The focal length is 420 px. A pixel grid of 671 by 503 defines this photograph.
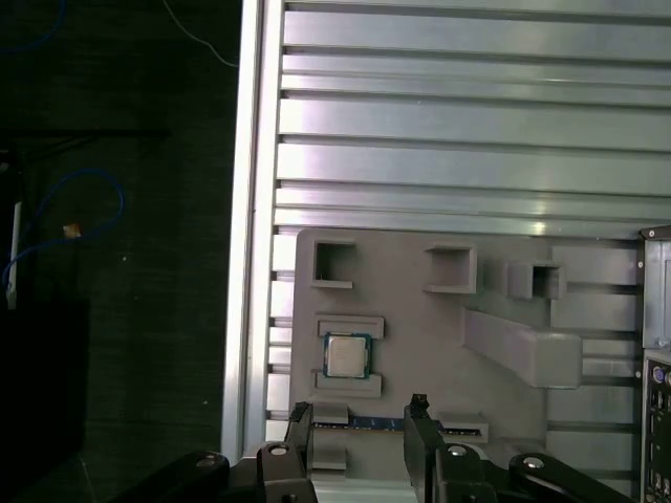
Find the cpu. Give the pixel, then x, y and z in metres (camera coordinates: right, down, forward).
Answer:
(345,357), at (0.009, 0.082, 0.338)

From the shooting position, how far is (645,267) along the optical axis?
1.148 feet

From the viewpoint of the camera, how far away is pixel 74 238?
4.025 feet

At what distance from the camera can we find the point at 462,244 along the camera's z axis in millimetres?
317

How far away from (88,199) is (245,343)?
3.655 ft

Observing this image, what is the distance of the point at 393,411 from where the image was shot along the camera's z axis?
0.351 meters

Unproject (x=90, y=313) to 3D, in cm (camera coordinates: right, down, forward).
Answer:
(-71.8, 16.7, 121.6)

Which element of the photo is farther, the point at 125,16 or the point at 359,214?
the point at 125,16

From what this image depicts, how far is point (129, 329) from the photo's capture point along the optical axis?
1214 millimetres

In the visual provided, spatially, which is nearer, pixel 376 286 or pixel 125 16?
pixel 376 286

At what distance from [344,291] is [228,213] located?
939 millimetres

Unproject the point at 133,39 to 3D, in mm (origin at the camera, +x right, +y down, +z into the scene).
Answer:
(-608, -662, 1247)

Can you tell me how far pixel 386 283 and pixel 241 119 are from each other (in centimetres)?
19.1

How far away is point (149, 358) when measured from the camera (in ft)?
3.968

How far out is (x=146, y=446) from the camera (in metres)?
1.200

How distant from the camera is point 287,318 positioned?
1.186 feet

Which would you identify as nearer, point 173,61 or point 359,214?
point 359,214

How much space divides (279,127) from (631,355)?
0.367 m
